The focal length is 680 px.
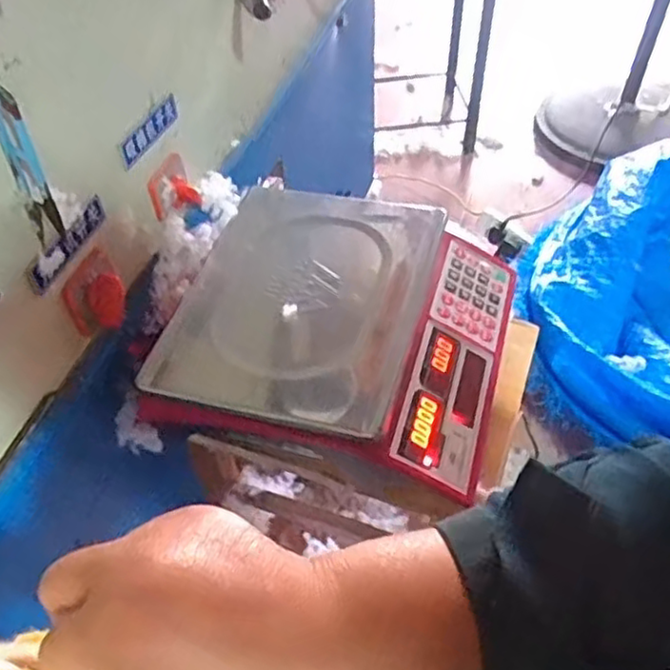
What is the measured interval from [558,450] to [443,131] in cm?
90.1

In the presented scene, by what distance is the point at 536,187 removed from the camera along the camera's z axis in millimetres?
1623

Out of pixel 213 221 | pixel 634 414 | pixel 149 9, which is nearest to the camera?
pixel 149 9

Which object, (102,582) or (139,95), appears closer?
(102,582)

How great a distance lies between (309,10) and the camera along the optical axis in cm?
95.8

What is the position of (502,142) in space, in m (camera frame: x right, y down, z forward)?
(0.419, -0.480, 1.692)

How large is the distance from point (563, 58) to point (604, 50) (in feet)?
0.32

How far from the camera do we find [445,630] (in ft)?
0.82

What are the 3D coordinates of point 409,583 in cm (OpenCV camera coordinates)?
(2.8, 9.2, 25.2)

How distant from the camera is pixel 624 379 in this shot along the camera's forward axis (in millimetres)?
1019

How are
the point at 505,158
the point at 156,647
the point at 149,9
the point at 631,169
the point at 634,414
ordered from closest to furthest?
the point at 156,647
the point at 149,9
the point at 634,414
the point at 631,169
the point at 505,158

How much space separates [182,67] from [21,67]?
228mm

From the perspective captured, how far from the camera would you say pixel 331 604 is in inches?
9.52

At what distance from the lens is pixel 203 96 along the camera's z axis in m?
0.72

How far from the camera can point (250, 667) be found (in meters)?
0.23

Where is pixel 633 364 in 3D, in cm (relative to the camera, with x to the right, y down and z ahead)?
(48.1, 4.7, 109.5)

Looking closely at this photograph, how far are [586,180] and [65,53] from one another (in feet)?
4.34

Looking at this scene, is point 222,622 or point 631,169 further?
point 631,169

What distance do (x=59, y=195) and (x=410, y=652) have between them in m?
0.41

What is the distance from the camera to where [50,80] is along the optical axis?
0.51 metres

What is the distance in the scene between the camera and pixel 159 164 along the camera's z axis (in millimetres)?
672

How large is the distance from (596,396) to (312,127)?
775mm
